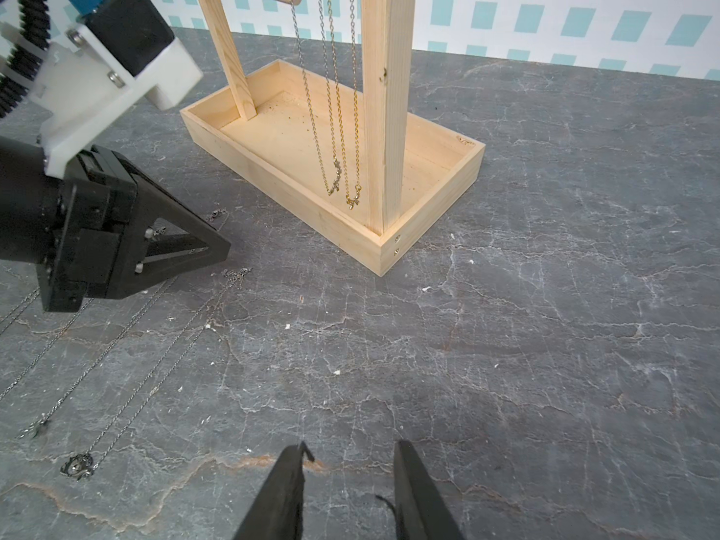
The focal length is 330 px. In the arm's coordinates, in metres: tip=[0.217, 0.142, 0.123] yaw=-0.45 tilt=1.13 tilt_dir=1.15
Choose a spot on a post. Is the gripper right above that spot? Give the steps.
Post: at (395, 19)
Going straight down, the gripper lands at: (364, 516)
Gap right in the image ≈ 0.027 m
Gap up in the image ≈ 0.177 m
Image right, in the arm's axes = (cos(yaw), sin(yaw)) = (cos(-0.45), sin(-0.45)) = (0.900, -0.435)
Image up, in the arm's axes = (-sin(yaw), cos(yaw)) = (0.435, 0.900)
Move = gap right · image right + gap up · image up = 0.027 · (0.900, -0.435) + 0.177 · (0.435, 0.900) = (0.101, 0.148) m
New position = tip + move = (0.217, 0.142) + (0.101, 0.148) = (0.318, 0.290) m
Distance to move = √(0.101² + 0.148²) = 0.179 m
Lined up (within 0.02 m)? 0.179 ≥ 0.02, so no
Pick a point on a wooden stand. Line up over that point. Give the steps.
Wooden stand: at (248, 123)
Going straight down, the gripper lands at: (364, 516)
Gap right in the image ≈ -0.139 m
Gap up in the image ≈ 0.395 m
Image right, in the arm's axes = (cos(yaw), sin(yaw)) = (cos(-0.45), sin(-0.45)) = (0.900, -0.435)
Image up, in the arm's axes = (-sin(yaw), cos(yaw)) = (0.435, 0.900)
Move = gap right · image right + gap up · image up = -0.139 · (0.900, -0.435) + 0.395 · (0.435, 0.900) = (0.047, 0.416) m
New position = tip + move = (0.217, 0.142) + (0.047, 0.416) = (0.264, 0.558) m
Distance to move = √(0.047² + 0.416²) = 0.419 m
Lined up before moving (within 0.02 m)? 0.419 ≥ 0.02, so no
